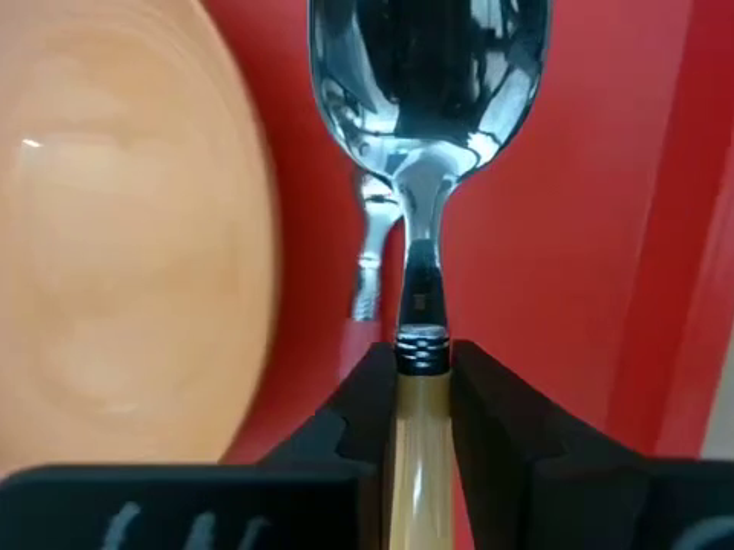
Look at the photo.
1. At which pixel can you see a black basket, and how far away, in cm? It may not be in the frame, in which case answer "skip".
skip
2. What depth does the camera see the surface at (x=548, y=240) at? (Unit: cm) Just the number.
16.0
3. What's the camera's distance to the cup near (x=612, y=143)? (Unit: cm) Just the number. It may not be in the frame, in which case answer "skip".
skip
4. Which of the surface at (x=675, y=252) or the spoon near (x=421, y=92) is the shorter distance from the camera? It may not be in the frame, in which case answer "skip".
spoon near (x=421, y=92)
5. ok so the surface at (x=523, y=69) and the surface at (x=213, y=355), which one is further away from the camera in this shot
surface at (x=213, y=355)
